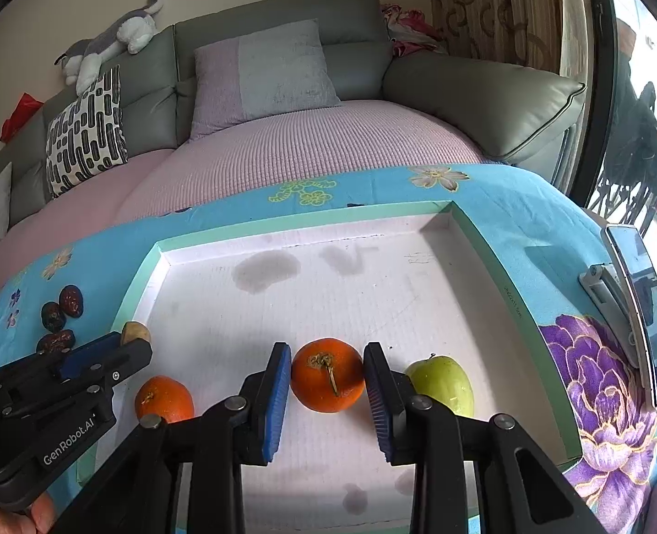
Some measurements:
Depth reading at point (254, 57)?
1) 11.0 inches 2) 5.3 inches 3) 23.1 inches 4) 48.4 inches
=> 3
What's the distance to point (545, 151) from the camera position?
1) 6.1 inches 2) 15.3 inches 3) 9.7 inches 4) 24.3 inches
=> 2
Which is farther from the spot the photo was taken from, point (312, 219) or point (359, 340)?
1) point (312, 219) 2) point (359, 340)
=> 1
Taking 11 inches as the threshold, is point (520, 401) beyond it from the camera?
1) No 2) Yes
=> 1
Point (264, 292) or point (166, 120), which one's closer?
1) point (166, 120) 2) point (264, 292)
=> 2
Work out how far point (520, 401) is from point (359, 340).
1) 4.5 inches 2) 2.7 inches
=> 1
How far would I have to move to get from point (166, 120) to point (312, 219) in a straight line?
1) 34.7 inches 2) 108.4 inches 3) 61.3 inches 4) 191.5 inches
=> 1
